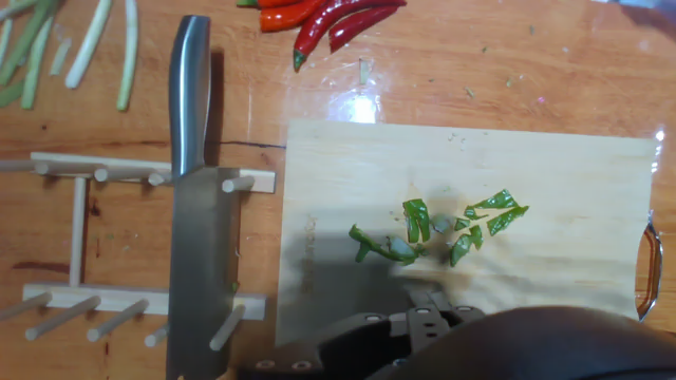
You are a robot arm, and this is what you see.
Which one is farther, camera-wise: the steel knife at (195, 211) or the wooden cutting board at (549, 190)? The wooden cutting board lies farther out.
